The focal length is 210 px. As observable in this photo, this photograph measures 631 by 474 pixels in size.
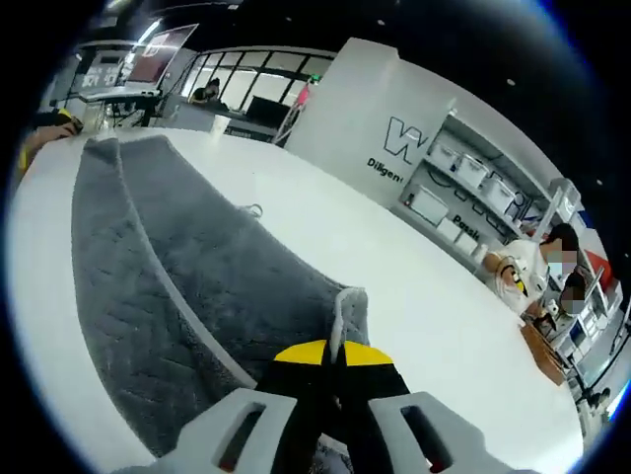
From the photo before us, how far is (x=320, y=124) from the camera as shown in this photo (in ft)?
8.144

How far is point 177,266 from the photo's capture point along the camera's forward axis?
151 millimetres

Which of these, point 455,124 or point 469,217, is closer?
point 455,124

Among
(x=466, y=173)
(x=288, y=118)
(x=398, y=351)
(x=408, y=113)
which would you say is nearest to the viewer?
(x=398, y=351)

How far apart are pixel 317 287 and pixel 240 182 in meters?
0.298

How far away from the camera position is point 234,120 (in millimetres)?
1864

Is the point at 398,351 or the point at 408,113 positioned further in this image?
the point at 408,113

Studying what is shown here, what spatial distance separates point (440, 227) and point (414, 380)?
210.4cm

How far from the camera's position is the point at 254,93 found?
130.56 inches

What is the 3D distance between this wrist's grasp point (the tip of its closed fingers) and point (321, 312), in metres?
0.072

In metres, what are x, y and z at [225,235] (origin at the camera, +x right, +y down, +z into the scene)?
(-0.116, -0.013, 0.220)

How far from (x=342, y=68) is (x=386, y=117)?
3.199ft

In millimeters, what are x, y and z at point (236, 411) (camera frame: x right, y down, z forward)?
(-29, 53, 47)

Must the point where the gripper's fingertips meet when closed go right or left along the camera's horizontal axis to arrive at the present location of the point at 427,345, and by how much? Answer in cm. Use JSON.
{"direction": "right", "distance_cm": 12.6}

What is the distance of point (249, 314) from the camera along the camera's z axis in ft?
0.505

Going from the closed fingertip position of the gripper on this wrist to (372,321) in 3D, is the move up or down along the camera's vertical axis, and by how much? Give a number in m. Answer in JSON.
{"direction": "down", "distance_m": 0.033}

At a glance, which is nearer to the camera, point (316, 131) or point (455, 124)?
point (455, 124)

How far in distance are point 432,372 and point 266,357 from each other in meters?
0.197

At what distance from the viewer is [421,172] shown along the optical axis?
7.417 ft

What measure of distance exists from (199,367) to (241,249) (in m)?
0.138

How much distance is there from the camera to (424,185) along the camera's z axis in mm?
2294

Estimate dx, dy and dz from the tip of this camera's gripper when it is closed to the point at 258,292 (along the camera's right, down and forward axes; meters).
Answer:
(-0.072, -0.014, 0.050)

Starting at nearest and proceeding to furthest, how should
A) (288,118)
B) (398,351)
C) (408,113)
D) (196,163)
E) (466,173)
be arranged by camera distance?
(398,351), (196,163), (466,173), (408,113), (288,118)

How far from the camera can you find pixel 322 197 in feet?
1.912

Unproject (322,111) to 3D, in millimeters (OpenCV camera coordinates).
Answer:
(-56, -1832, 2395)

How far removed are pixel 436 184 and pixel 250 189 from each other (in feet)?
8.047

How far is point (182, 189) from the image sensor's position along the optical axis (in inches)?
9.99
